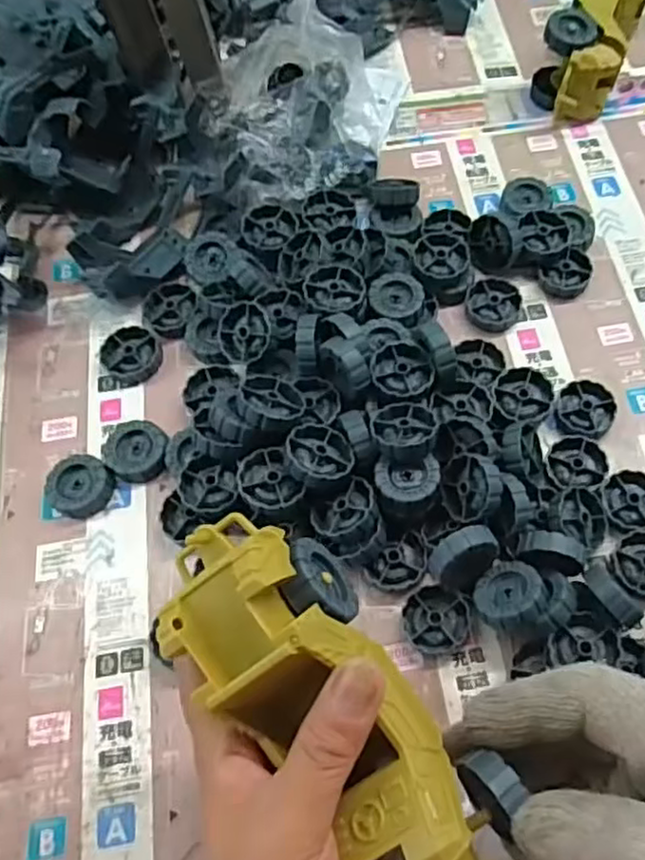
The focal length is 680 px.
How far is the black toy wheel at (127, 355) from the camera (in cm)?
46.0
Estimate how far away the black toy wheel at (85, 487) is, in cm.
42.2
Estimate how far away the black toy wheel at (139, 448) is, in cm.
43.0
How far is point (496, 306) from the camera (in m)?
0.471
